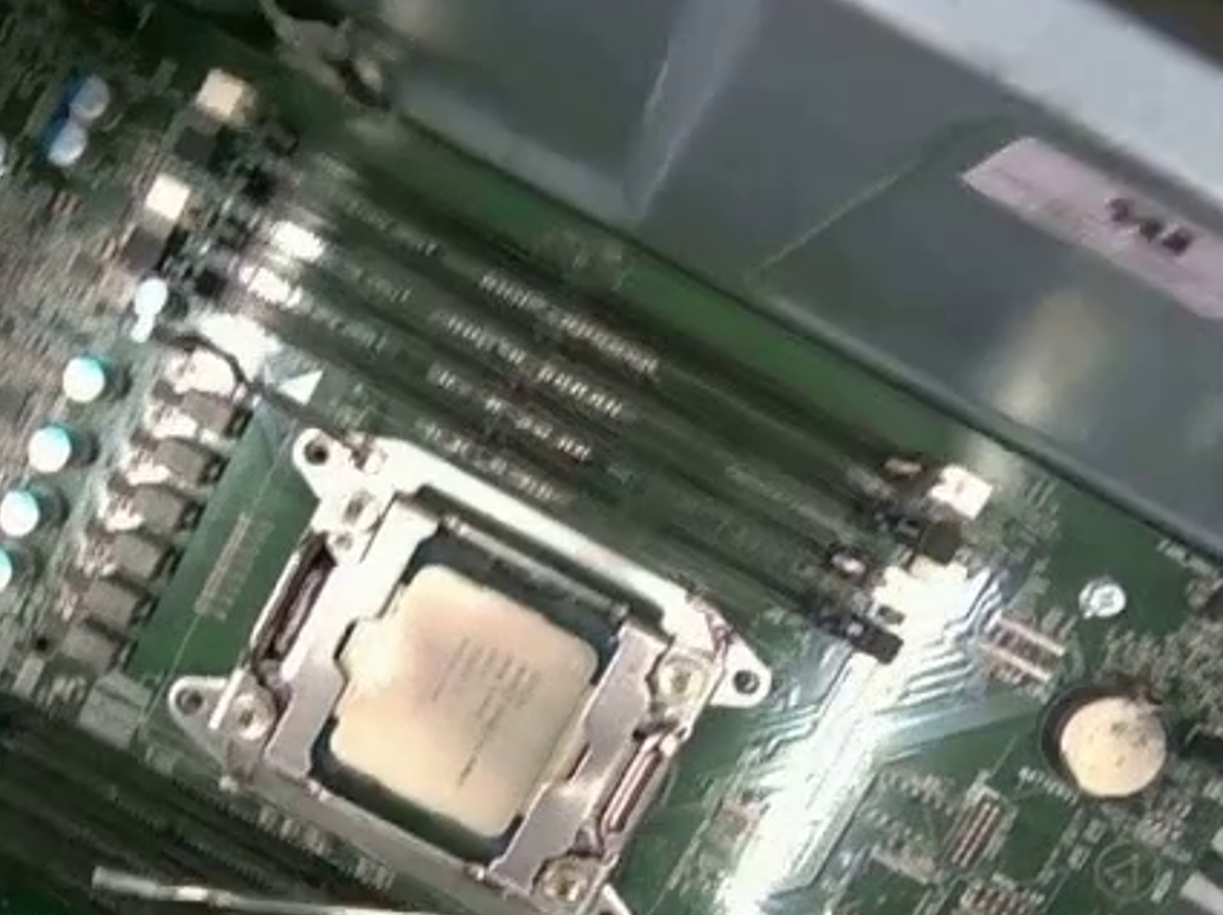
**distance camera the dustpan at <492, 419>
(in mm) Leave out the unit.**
Not in view

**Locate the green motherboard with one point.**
<861, 809>

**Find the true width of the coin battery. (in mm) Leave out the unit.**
23

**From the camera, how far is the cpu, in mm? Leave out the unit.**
218

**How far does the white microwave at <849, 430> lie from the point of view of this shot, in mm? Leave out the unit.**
No white microwave in this image

